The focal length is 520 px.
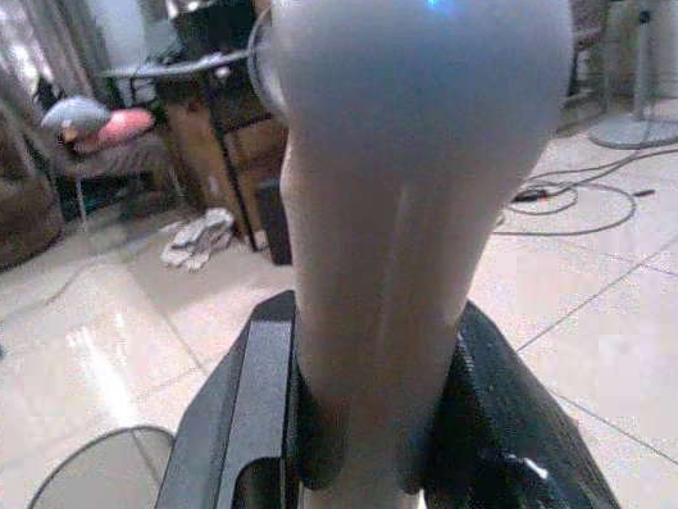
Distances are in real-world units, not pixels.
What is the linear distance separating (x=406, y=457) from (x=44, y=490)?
0.843 m

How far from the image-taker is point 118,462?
2.720 feet

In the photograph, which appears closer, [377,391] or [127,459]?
[377,391]

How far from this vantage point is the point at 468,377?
0.067 m

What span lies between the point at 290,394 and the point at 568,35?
0.055 meters

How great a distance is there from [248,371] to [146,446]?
857 millimetres

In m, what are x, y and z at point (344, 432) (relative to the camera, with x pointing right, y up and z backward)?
(0.001, -0.023, -0.067)

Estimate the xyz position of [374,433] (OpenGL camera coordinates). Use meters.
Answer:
(0.004, -0.023, -0.067)

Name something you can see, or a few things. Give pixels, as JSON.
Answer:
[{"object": "broom", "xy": [401, 201]}]

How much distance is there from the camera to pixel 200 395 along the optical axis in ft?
0.224

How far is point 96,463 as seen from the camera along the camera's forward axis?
811 millimetres

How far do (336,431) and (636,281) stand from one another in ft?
4.635

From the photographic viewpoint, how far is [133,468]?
842 mm

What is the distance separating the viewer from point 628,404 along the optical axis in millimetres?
992

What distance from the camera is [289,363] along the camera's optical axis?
0.066 metres

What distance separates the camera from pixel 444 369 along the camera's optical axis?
0.215 ft

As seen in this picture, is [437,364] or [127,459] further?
[127,459]
